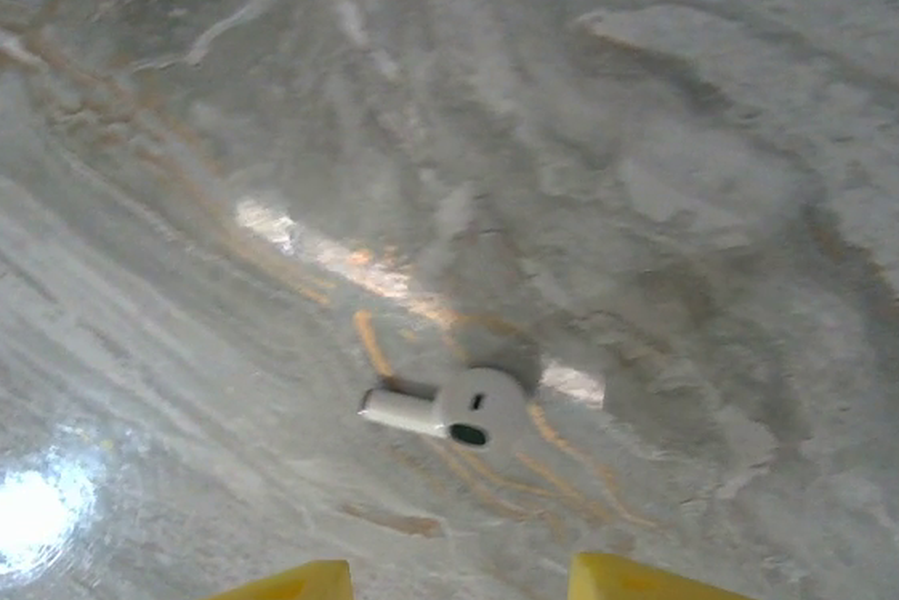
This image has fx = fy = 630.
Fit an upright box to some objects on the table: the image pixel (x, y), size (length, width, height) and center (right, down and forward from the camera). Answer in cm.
1. white wireless earbud: [479, 409]; [3.2, 1.1, 1.6]; [-0.3, 2.0, 10.9] cm

